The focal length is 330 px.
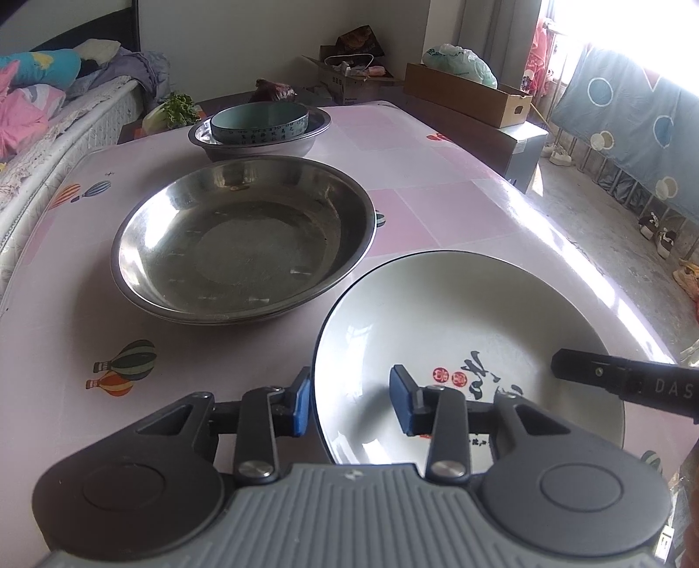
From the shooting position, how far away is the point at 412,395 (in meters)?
0.10

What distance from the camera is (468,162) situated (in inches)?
15.29

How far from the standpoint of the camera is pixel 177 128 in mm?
468

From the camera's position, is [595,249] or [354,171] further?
[595,249]

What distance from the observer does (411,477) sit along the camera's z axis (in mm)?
56

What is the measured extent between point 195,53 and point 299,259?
1.78 meters

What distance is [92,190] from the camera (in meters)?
0.30

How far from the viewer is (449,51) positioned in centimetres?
82.2

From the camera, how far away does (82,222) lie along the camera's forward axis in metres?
0.25

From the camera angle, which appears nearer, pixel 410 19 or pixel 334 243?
pixel 334 243

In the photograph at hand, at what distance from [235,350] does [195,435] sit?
0.379 feet

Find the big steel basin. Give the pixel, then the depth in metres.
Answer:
[240, 245], 0.233 metres

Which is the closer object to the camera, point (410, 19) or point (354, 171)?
point (354, 171)

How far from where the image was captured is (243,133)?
27.4 cm

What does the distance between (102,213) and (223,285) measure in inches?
8.11

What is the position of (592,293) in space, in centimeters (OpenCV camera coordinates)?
(21.5, -0.4, 23.7)

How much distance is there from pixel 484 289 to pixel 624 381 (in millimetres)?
103

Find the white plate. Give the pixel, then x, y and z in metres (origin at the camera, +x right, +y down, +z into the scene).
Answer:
(459, 332), at (0.063, 0.021, 0.187)

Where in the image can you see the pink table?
(53,350)

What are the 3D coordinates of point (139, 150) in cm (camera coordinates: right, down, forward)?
(-31.6, -21.9, 37.2)
